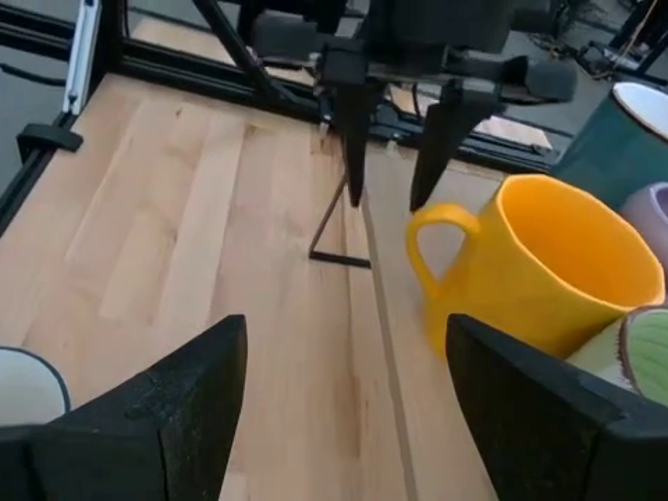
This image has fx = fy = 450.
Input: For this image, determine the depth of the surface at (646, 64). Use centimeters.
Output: 426.7 cm.
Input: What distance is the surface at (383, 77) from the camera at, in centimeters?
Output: 25.9 cm.
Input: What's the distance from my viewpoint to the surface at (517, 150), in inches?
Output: 31.1 in.
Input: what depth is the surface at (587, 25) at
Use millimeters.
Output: 4417 mm.
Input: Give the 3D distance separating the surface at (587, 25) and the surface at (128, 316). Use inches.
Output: 207.0 in.
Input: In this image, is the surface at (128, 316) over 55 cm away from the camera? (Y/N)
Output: N.
